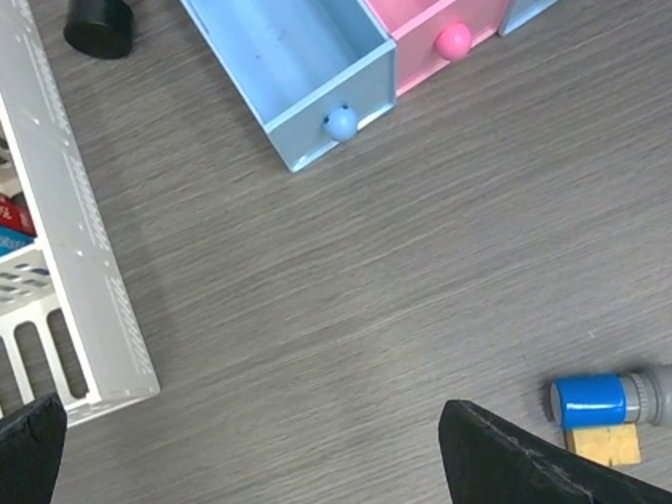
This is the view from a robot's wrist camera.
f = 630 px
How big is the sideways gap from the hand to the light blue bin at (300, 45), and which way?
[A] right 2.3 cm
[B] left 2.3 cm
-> A
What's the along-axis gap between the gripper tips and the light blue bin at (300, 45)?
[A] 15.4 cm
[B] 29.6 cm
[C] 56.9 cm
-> B
